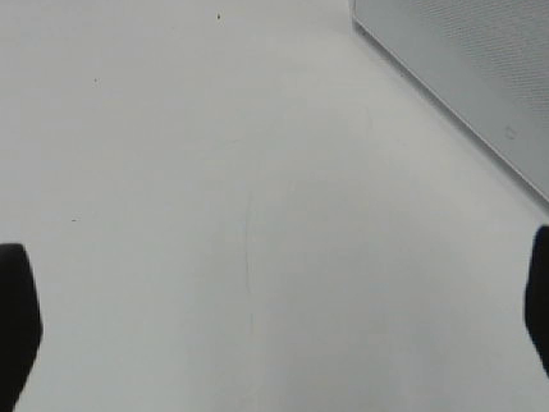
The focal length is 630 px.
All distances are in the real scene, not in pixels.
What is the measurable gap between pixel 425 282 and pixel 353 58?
21.3 cm

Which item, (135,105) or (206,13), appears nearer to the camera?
(135,105)

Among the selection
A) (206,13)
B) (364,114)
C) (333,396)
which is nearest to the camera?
(333,396)

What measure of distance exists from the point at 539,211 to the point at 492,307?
8.5cm

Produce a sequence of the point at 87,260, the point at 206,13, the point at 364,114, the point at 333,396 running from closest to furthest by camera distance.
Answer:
the point at 333,396, the point at 87,260, the point at 364,114, the point at 206,13

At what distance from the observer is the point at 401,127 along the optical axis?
48.4 cm

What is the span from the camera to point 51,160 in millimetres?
472

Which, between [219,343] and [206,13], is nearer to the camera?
[219,343]

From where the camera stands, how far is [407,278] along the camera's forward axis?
0.411 metres

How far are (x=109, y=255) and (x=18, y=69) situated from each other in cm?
20.9

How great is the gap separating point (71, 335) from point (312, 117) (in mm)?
235

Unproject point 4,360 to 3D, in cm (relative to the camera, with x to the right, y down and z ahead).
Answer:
(-4.6, 2.6, 11.2)

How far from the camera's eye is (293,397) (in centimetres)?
37.0

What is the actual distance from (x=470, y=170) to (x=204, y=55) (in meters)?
0.240

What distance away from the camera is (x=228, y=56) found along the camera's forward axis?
533mm

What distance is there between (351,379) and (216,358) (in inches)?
3.14

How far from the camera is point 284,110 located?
49.6cm

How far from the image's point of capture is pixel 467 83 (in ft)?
1.436

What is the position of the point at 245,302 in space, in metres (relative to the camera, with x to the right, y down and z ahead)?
(-0.018, 0.061, 0.403)

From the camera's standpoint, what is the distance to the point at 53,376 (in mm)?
379

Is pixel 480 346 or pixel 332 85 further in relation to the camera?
pixel 332 85

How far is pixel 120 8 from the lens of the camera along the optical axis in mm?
574

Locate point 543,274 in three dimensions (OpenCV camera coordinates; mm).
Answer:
(49, 12, 117)
